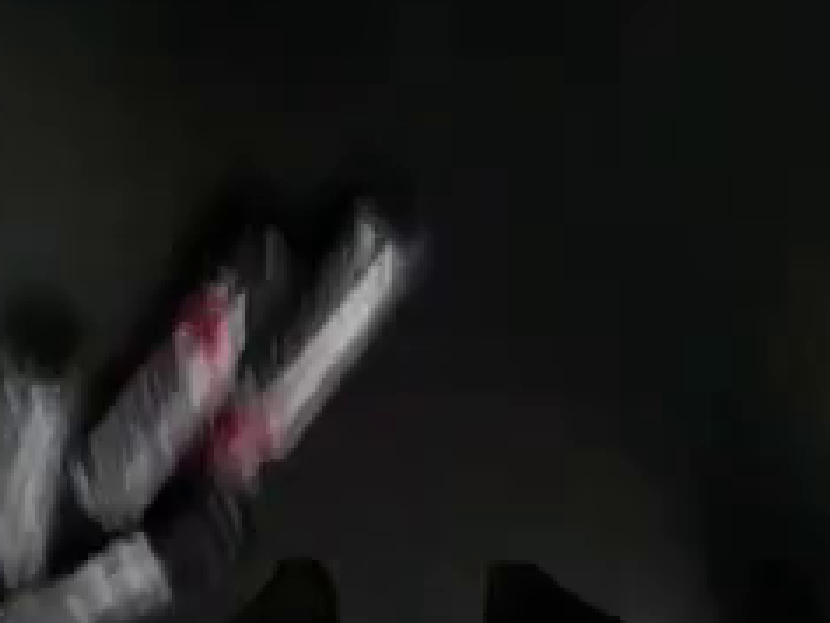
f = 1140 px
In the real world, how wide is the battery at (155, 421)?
1.1 centimetres.
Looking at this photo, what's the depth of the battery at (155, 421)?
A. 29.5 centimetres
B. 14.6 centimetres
B. 14.6 centimetres
